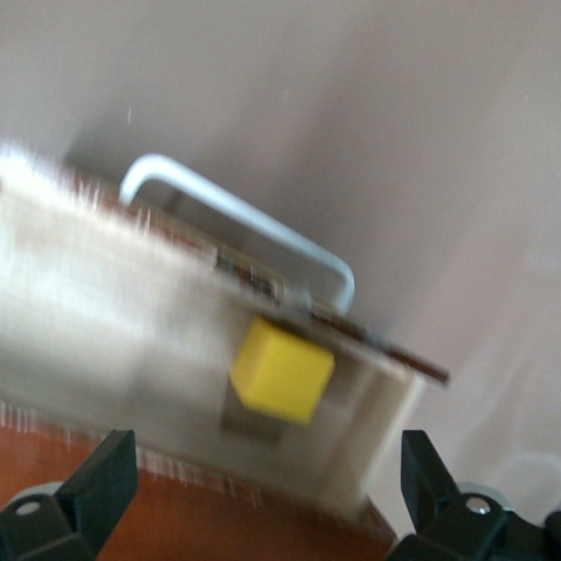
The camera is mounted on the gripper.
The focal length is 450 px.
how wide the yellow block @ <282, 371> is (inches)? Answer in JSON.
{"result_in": 2.8}

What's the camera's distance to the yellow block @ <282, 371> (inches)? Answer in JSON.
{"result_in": 13.2}

